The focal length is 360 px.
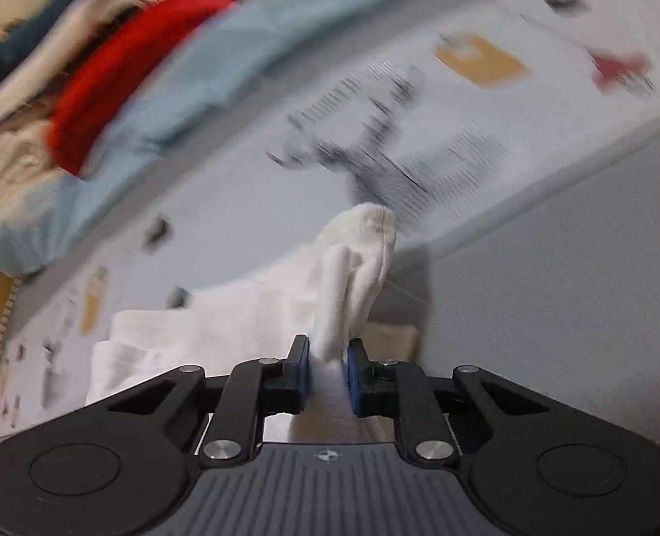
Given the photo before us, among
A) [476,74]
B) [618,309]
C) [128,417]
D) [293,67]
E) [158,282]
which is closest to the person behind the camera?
[128,417]

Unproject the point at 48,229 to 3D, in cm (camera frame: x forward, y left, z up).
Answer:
(73.6, 74.2, 9.7)

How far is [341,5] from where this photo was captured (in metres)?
0.488

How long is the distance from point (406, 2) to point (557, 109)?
1.244 feet

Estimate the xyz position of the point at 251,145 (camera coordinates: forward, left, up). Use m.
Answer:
(0.432, 0.100, 0.155)

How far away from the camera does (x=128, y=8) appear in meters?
0.572

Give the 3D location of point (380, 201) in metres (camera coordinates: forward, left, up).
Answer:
(0.268, -0.038, 0.050)

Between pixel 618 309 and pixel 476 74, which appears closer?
pixel 618 309

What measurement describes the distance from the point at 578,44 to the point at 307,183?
30.7cm

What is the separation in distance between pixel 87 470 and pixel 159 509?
17mm

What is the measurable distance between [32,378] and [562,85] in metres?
0.924

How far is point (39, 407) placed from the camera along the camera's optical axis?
1.445 ft

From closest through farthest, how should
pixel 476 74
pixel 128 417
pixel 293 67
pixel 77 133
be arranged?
pixel 128 417 → pixel 476 74 → pixel 293 67 → pixel 77 133

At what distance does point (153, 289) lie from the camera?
0.389 metres

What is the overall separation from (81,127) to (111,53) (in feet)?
0.605

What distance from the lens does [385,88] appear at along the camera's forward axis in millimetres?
343

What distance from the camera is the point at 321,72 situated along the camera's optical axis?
0.443m

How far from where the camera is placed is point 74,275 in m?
0.595

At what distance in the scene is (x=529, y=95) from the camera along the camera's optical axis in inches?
9.43

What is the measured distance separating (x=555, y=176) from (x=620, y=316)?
102mm

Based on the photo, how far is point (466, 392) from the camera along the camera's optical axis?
0.260 feet

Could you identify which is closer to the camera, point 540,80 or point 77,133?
point 540,80
